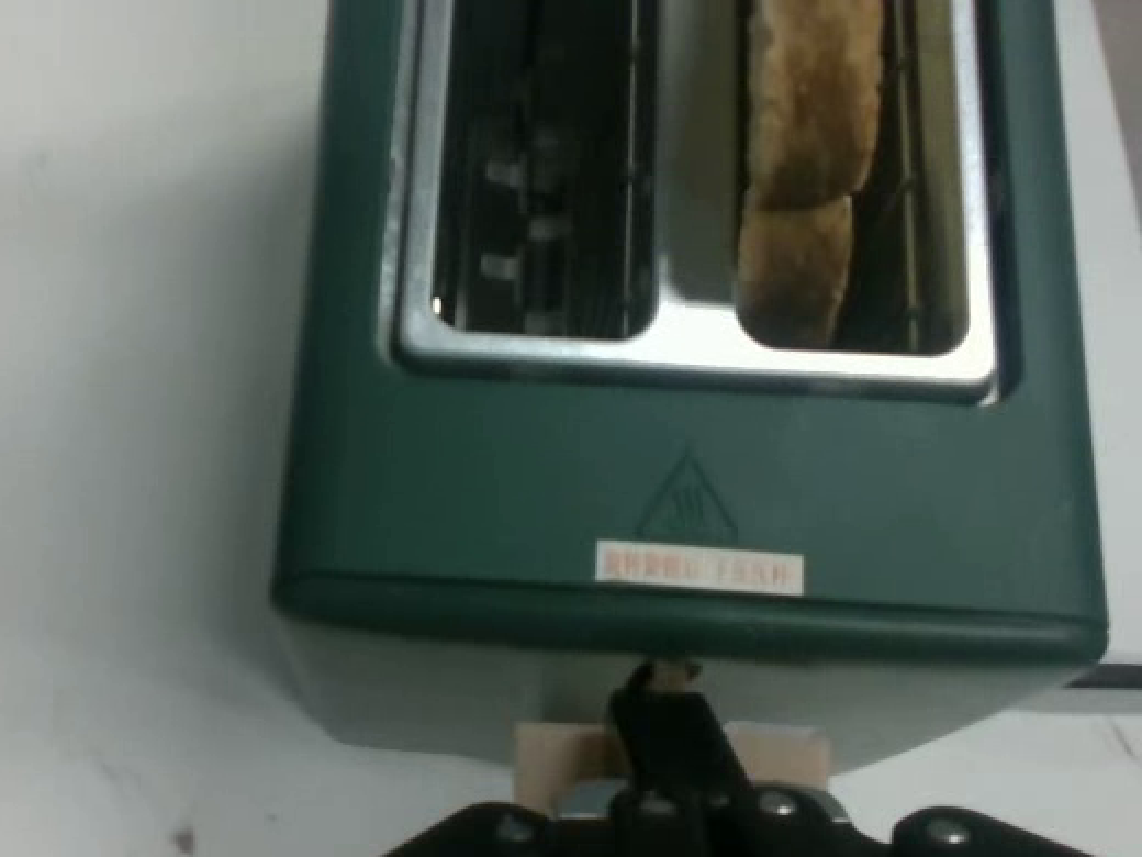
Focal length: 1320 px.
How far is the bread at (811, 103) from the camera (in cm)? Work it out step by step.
True size ~ 1.8 cm
Edges: (750, 103), (880, 105)
Size in the image = sqrt((880 - 750)**2 + (105 - 103)**2) = 130 px
Distance = focal length * true size / size in the image = 1320 * 1.8 / 130 = 18.3 cm
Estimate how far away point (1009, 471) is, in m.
0.199
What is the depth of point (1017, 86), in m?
0.217
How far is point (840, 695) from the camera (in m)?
0.222
